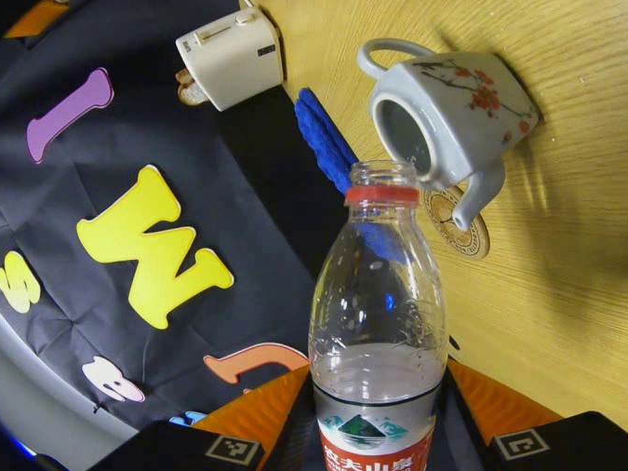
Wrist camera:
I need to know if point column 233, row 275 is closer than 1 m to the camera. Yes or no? Yes
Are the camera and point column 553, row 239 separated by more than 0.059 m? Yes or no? Yes
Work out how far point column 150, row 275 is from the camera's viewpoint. That's 0.617 m.
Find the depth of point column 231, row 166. 0.583 m.
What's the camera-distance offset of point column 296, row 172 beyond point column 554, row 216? It's 0.478 m deeper.
